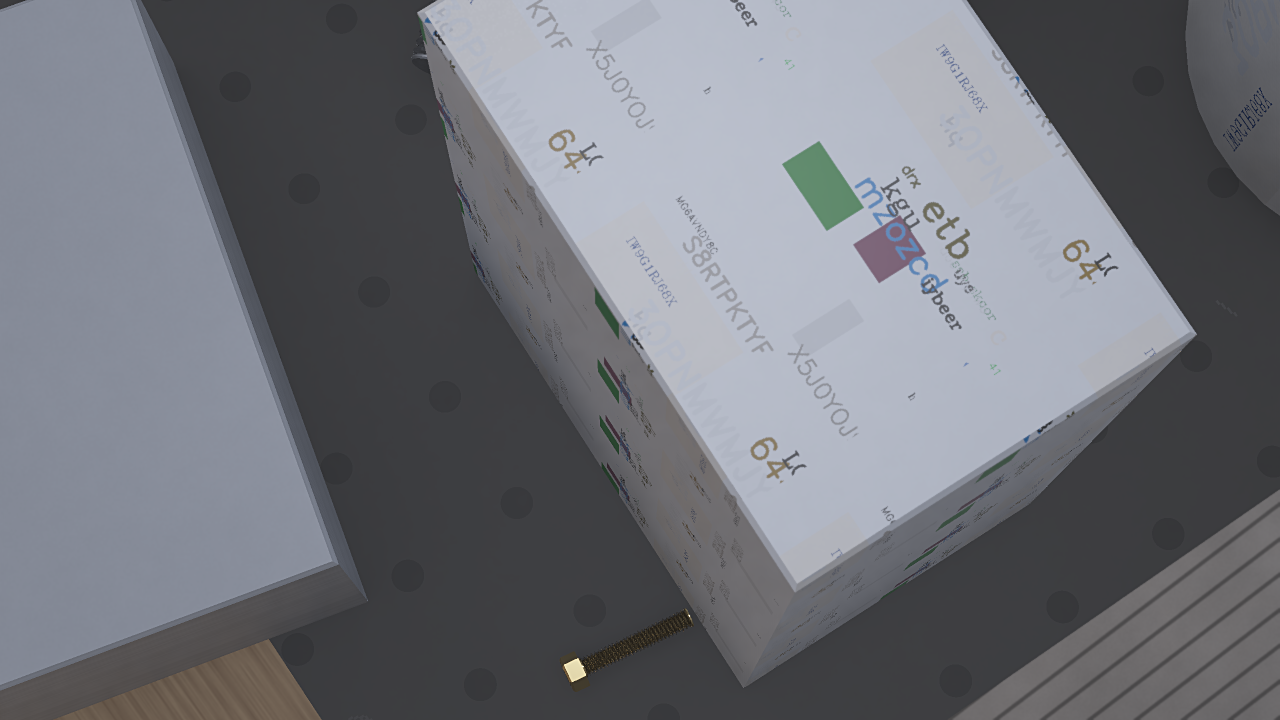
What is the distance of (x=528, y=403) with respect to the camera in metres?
0.553

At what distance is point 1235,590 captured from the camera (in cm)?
121.6

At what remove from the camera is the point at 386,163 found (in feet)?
1.845

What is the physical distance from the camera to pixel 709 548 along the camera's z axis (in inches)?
17.81

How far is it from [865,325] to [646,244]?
0.104 feet

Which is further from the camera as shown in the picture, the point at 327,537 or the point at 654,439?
the point at 327,537

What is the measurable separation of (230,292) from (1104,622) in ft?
2.544

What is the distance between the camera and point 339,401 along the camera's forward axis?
0.553 metres

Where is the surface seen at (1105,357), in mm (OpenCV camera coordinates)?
(63, 0, 389)

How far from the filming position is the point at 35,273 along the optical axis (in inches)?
19.54

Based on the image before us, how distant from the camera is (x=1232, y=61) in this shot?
1.733 ft

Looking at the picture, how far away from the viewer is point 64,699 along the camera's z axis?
52.1 centimetres

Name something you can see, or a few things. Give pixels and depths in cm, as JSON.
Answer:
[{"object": "bolt", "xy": [621, 649], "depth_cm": 53.9}]

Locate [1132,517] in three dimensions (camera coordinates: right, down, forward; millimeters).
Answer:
(94, 30, 550)

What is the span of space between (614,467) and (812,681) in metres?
0.059

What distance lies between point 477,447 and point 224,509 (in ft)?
0.246

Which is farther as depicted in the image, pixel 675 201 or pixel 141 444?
pixel 141 444

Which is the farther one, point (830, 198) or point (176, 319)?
point (176, 319)
